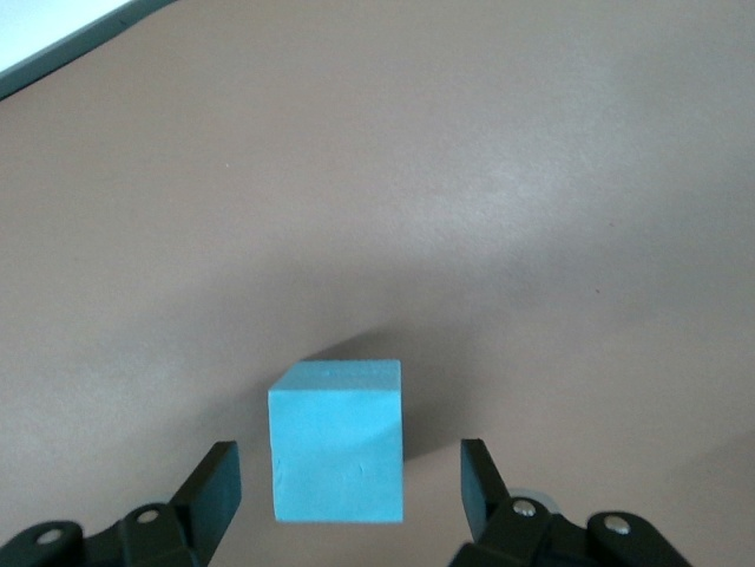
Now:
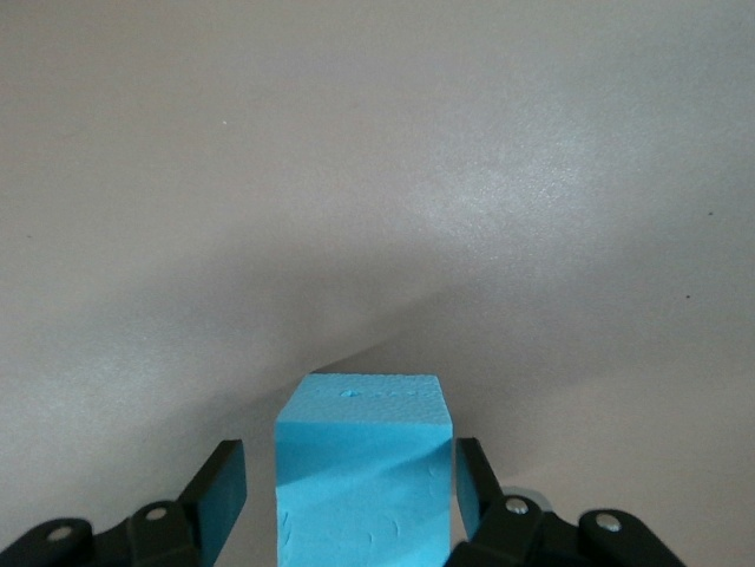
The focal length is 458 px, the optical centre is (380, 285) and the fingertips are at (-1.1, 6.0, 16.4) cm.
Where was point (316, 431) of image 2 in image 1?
[301, 401]
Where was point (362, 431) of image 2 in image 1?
[337, 401]
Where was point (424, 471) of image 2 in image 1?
[384, 436]
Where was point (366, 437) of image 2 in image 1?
[340, 406]
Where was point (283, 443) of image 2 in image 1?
[276, 410]
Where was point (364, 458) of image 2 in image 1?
[338, 425]
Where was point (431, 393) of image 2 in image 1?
[391, 372]
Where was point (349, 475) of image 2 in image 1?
[328, 439]
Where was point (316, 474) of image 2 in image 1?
[302, 438]
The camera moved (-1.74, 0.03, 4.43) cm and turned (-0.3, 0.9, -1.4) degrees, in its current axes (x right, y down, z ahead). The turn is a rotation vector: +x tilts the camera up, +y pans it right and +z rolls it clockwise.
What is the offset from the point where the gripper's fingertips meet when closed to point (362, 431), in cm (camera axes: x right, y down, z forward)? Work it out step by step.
In image 1: (337, 401)
Lens distortion: small
Without the rotation = (337, 401) rotated by (0.3, -0.9, 1.4) degrees = (327, 397)
Parallax in x = 327 - 362 = -35 px
Pixels from centre = 327 - 380 = -53 px
Depth = (focal length * move right - pixels from centre * move ahead) / parallax = (458 * (-1.74) - (-53) * 4.43) / (-35) = (-796.92 - (-234.79)) / (-35) = -562.13 / (-35) = 16.1 cm
Right of the camera = (x - centre x) * depth / focal length = (362 - 380) * 16.1 / 458 = -0.6 cm
Down from the camera = (y - centre y) * depth / focal length = (431 - 285) * 16.1 / 458 = 5.1 cm
Offset = (right, down, depth) - fingertips = (-0.6, 5.1, 16.1) - (-1.1, 6.0, 16.4) = (0.5, -0.9, -0.3) cm
Would the fingertips close on that exact spot? yes
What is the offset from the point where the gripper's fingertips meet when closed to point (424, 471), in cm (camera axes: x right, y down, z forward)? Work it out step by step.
In image 1: (384, 436)
Lens distortion: small
Without the rotation = (384, 436) rotated by (0.3, -0.9, 1.4) degrees = (373, 433)
Parallax in x = 373 - 424 = -51 px
Pixels from centre = 373 - 380 = -7 px
Depth = (focal length * move right - pixels from centre * move ahead) / parallax = (458 * (-1.74) - (-7) * 4.43) / (-51) = (-796.92 - (-31.01)) / (-51) = -765.91 / (-51) = 15.0 cm
Right of the camera = (x - centre x) * depth / focal length = (424 - 380) * 15.0 / 458 = 1.4 cm
Down from the camera = (y - centre y) * depth / focal length = (471 - 285) * 15.0 / 458 = 6.1 cm
Offset = (right, down, depth) - fingertips = (1.4, 6.1, 15.0) - (-1.1, 6.0, 16.4) = (2.5, 0.1, -1.4) cm
Would the fingertips close on that exact spot? maybe
